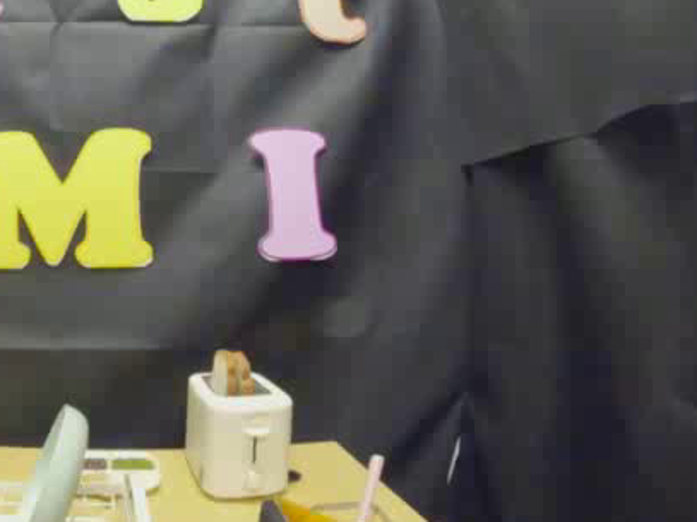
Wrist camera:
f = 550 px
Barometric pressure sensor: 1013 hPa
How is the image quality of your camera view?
Well lit but slightly blurry
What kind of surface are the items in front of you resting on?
A yellowish tabletop
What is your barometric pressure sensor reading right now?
My barometric pressure sensor reads 1013 hPa.
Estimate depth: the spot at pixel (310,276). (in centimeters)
113.4 cm
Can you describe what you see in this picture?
I see a tabletop with a white toaster holding bread, a pale green plate in a rack and a few other items, in front of a black cloth backdrop with colorful letters on it.
